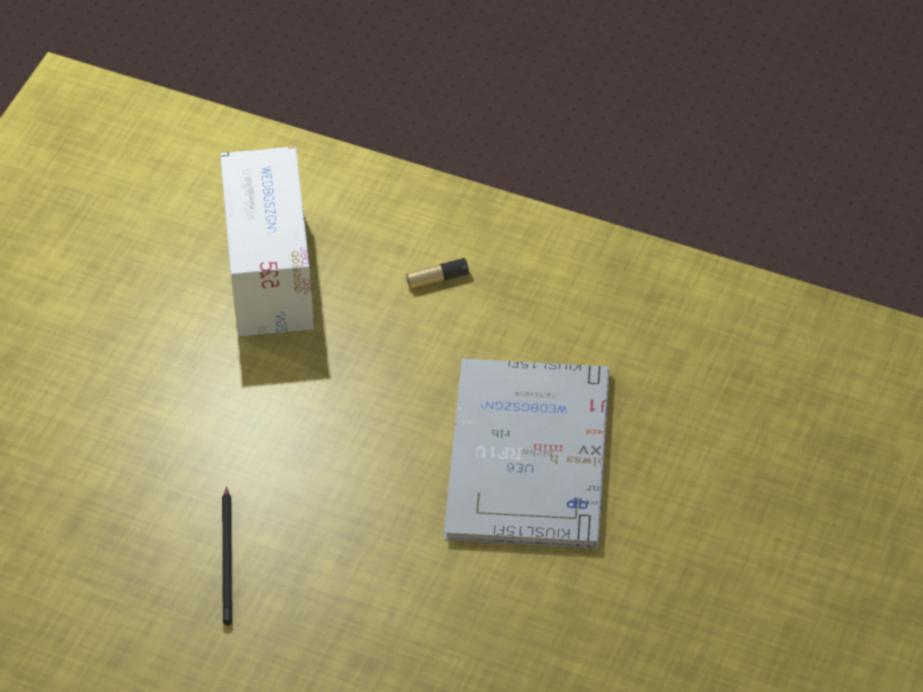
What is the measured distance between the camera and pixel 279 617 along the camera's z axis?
7.376 feet

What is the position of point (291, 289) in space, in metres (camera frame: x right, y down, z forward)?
(-0.134, -0.044, 2.385)

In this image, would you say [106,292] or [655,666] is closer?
[655,666]

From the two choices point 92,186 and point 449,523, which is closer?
point 449,523

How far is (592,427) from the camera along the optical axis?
234.6 cm

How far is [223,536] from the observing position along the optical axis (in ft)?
7.509

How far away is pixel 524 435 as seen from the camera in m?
2.342

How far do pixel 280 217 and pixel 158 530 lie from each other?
27.6 cm

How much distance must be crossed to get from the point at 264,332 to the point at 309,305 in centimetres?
4.8

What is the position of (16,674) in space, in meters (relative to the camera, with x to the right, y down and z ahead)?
(-0.327, 0.241, 2.219)

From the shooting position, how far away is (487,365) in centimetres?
238.8

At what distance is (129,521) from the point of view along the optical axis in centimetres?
230.7

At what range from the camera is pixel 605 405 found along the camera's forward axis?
2.360 metres

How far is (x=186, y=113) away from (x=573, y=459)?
19.67 inches

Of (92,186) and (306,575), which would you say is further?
(92,186)

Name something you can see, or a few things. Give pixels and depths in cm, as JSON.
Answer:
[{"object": "book", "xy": [527, 453], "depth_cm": 233.1}, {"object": "pen", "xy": [226, 558], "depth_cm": 227.4}]

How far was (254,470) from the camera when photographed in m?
2.336

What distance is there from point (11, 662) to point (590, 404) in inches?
19.33
